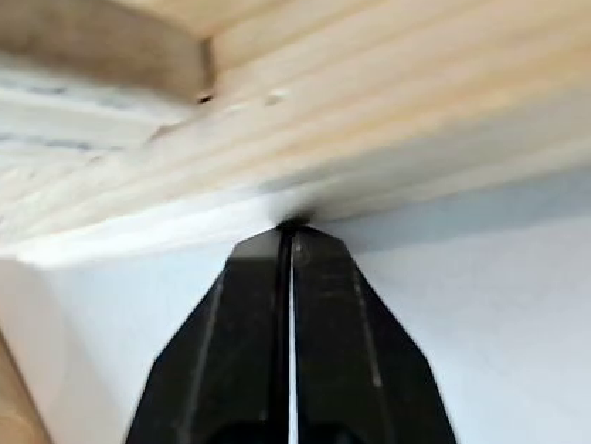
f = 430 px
Pixel 352,223 is at a depth of 9.6 cm.
The camera sees pixel 459,322 at a depth of 8.8 cm.
The z-distance from the camera to pixel 265,277 is 6.7 cm.
The camera sees pixel 136,318 at a depth of 13.4 cm.
The distance from pixel 352,223 to pixel 459,322 is 3.0 cm.
